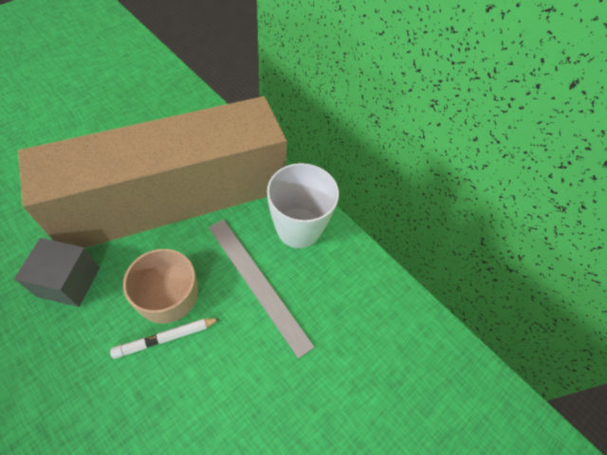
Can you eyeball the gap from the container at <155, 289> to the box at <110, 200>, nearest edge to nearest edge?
4.3 cm
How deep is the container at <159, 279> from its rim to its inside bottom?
2.6 cm
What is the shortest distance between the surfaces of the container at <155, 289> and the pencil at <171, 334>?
0.7 cm
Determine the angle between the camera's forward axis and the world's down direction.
31 degrees
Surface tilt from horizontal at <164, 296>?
0 degrees
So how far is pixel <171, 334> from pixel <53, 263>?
11.3 cm
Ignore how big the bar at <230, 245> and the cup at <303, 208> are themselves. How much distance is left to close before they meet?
3.5 cm
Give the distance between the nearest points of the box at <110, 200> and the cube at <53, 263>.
0.5 cm
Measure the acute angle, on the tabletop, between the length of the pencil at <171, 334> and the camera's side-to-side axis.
21 degrees
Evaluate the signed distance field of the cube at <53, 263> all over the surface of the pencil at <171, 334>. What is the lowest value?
5.3 cm
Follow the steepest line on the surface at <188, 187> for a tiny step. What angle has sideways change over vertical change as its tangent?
0 degrees
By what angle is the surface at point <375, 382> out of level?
0 degrees
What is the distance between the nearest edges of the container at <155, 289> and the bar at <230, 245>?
3.7 cm
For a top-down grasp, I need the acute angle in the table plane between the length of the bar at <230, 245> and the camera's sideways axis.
55 degrees
